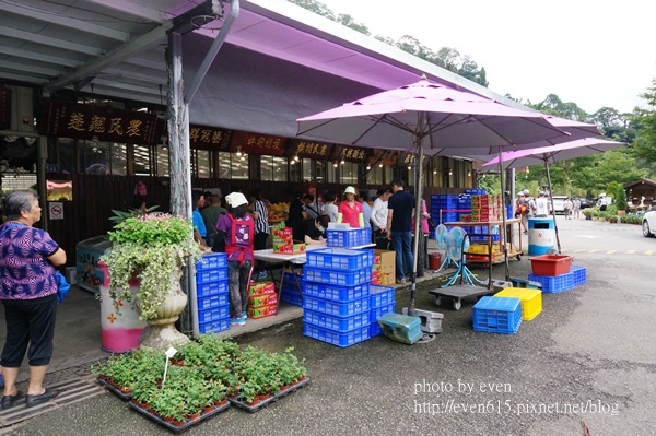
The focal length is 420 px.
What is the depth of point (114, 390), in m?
3.91
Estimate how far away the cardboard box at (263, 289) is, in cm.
617.6
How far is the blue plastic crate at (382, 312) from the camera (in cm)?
550.4
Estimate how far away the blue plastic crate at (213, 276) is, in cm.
534.8
